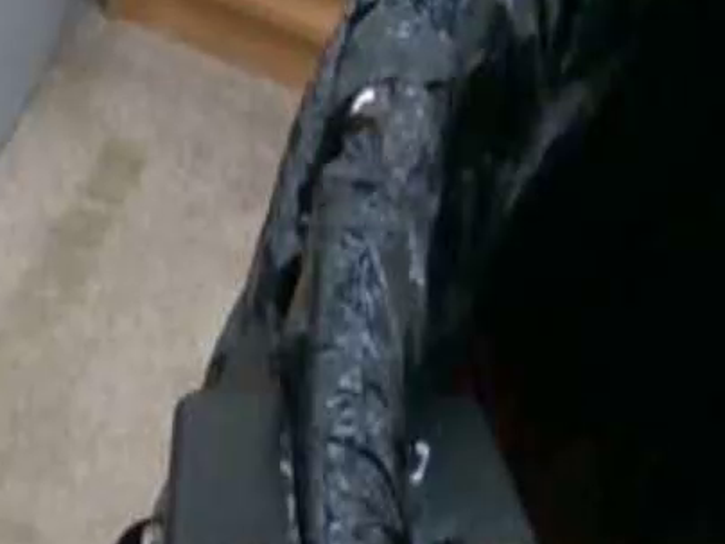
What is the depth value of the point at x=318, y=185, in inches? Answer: Approx. 4.7 inches
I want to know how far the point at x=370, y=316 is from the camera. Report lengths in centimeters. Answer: Approx. 10.5 centimeters
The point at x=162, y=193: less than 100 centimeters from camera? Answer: Yes
